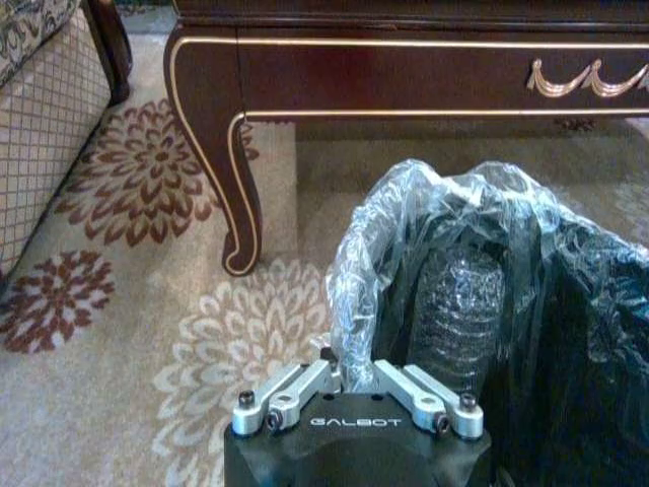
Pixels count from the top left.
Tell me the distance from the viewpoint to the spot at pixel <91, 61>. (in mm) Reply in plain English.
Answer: Looking through the camera, the spot at pixel <91, 61> is about 979 millimeters away.
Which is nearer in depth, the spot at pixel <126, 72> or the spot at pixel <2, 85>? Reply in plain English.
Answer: Comparing the spot at pixel <126, 72> with the spot at pixel <2, 85>, the nearer to the camera is the spot at pixel <2, 85>.
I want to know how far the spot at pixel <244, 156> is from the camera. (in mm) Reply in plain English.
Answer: The range from the camera to the spot at pixel <244, 156> is 646 millimeters.
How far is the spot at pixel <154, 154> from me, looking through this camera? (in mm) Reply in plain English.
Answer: The camera is separated from the spot at pixel <154, 154> by 1011 millimeters.
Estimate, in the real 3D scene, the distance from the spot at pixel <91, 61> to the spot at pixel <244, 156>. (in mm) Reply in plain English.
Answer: The real-world distance between the spot at pixel <91, 61> and the spot at pixel <244, 156> is approximately 697 millimeters.
